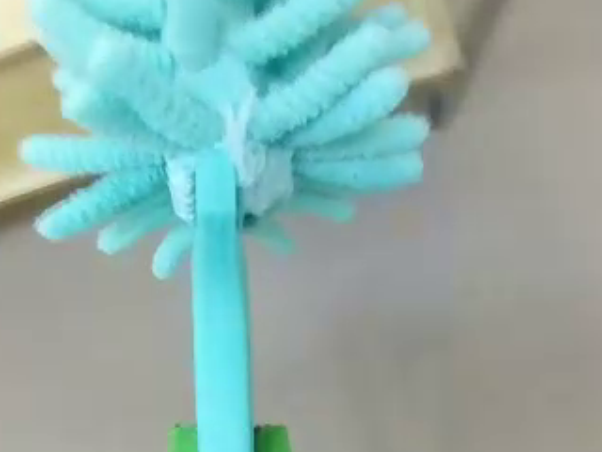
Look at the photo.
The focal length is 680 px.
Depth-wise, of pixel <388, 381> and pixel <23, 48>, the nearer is pixel <23, 48>.
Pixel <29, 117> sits 386 mm from the camera.
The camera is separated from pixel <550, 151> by 510 mm.
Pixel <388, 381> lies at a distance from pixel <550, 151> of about 220 mm.
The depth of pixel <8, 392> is 543 mm.
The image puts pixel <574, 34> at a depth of 510 mm.
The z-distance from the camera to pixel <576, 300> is 502 mm.
